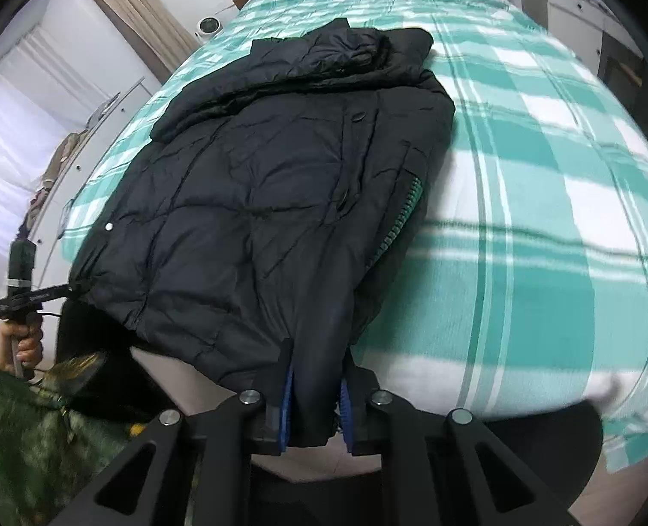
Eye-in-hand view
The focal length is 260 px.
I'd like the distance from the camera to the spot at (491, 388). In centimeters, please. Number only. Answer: 12.8
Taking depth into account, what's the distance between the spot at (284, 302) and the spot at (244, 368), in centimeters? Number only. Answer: 4.0
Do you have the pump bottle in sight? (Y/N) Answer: N.
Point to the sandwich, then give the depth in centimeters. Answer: No sandwich in this image.
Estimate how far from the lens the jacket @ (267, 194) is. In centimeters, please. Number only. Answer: 17.5
